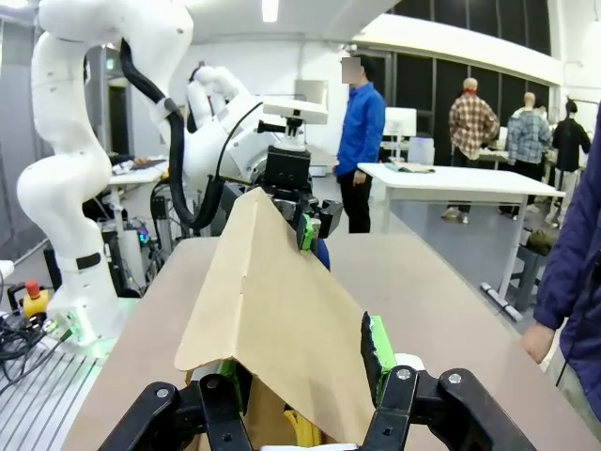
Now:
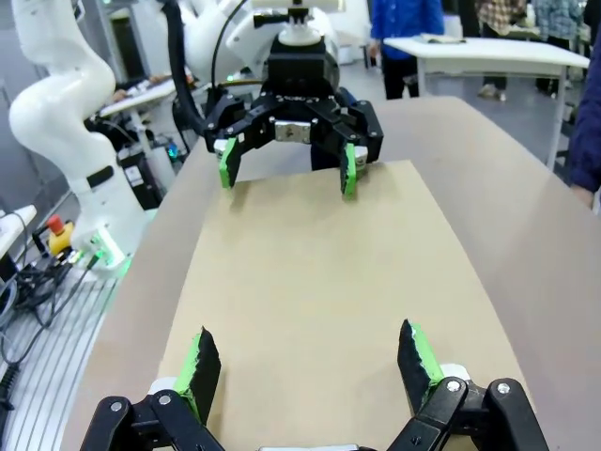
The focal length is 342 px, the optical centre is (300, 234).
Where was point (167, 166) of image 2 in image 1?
[136, 250]
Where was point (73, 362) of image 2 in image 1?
[39, 422]
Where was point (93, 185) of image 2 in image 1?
[80, 267]
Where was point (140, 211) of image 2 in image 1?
[115, 299]
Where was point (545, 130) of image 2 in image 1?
[502, 253]
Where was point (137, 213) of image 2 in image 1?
[113, 301]
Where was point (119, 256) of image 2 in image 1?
[91, 336]
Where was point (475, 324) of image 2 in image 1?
hidden
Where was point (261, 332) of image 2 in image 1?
hidden
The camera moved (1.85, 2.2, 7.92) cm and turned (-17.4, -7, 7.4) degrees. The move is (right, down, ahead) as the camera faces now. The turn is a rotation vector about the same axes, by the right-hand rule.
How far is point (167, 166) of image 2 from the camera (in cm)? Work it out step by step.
In image 1: (136, 250)
Lens distortion: too large to triangulate
Depth by eye ≈ 202.7 cm
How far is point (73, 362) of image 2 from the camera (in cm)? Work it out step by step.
In image 1: (39, 422)
Lens distortion: too large to triangulate
Depth by eye ≈ 44.5 cm
